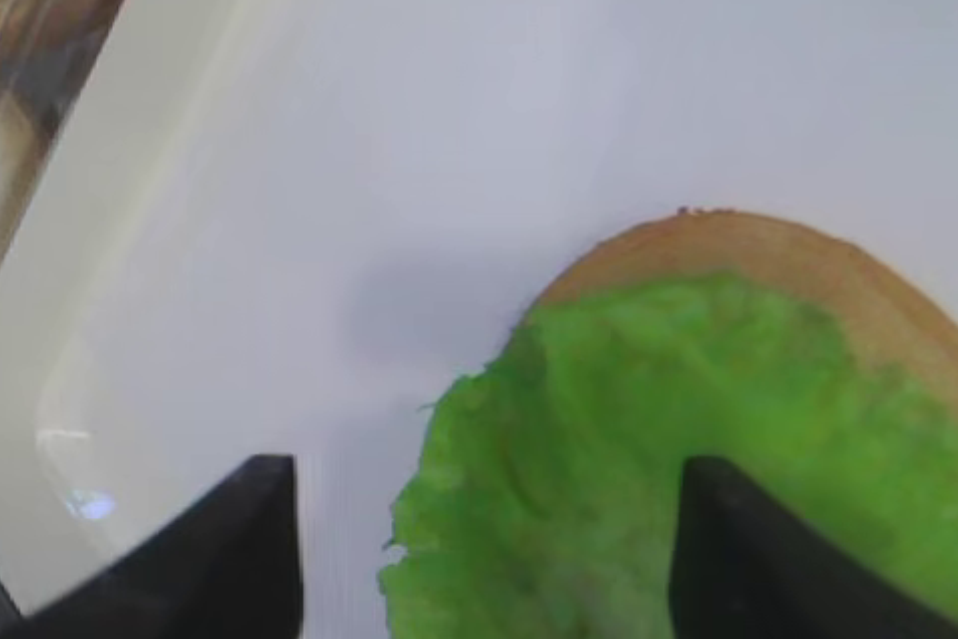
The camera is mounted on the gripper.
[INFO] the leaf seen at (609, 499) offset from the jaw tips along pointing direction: 4.3cm
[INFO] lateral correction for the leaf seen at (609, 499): right
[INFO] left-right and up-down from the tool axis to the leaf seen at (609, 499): right: 2.2cm and down: 2.2cm
